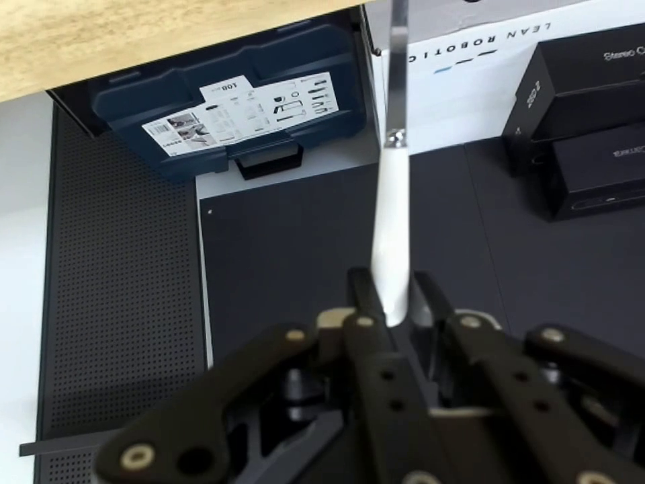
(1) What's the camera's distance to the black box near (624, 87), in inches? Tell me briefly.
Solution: Depth: 23 inches.
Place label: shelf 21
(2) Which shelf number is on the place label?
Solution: The place label says shelf 21.
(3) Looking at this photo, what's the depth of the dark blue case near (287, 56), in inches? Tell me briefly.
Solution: 26 inches from the camera.
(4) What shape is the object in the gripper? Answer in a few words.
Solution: Long and thin
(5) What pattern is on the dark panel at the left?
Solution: It is covered in a grid of small holes.
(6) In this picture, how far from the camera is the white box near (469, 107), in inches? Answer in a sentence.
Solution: The depth is 28 inches.
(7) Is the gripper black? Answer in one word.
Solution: Yes
